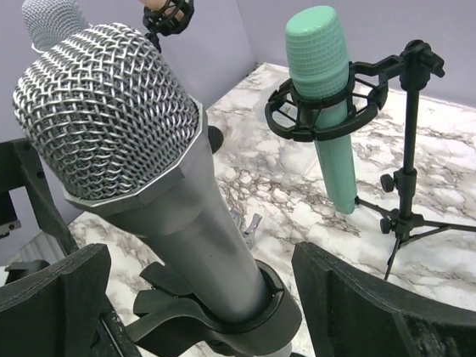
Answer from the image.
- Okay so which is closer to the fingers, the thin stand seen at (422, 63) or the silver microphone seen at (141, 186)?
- The silver microphone.
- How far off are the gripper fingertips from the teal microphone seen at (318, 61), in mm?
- About 173 mm.
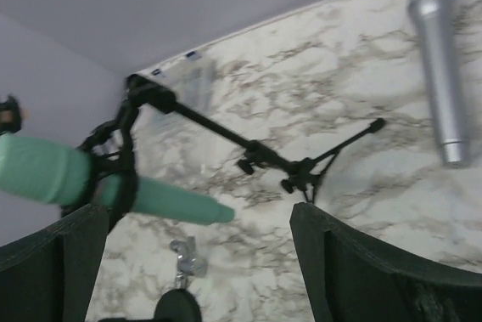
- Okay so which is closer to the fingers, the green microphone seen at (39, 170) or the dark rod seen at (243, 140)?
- The green microphone.
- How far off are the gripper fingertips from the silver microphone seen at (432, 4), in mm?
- About 407 mm.
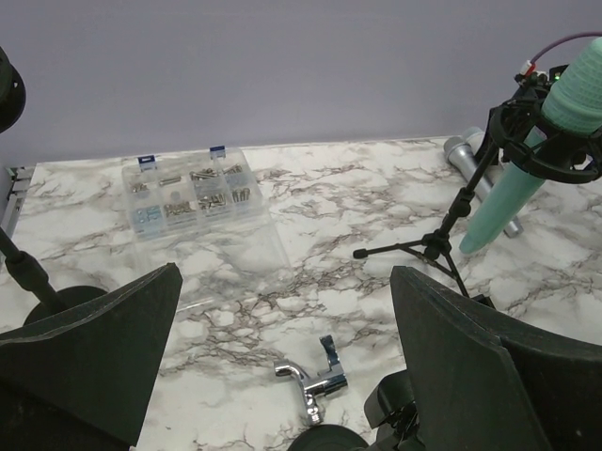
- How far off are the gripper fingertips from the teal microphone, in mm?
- About 249 mm.
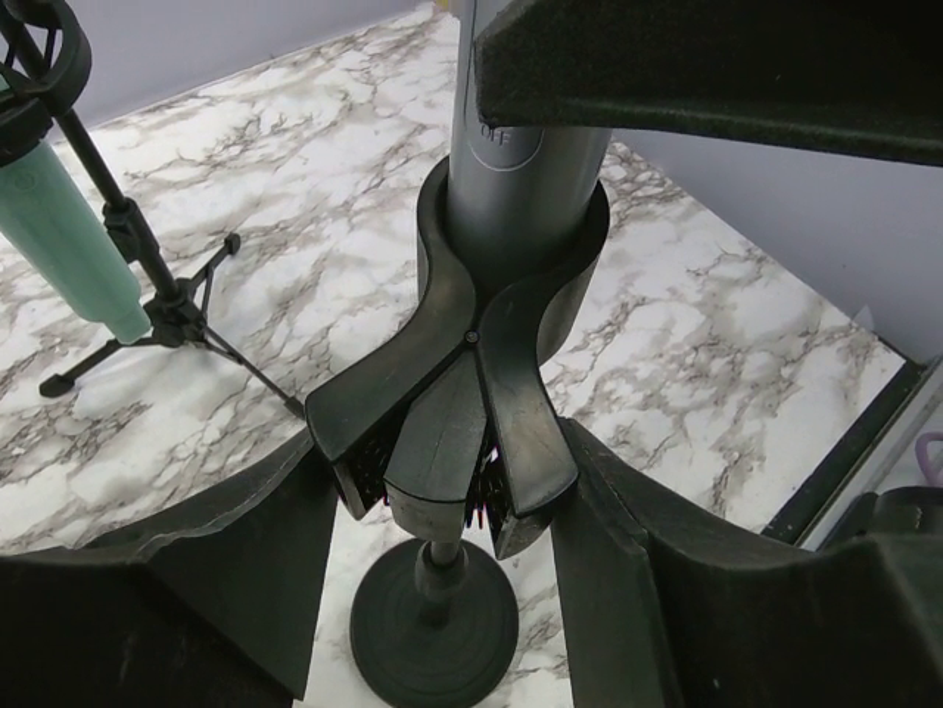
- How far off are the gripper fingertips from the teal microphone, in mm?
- About 195 mm.
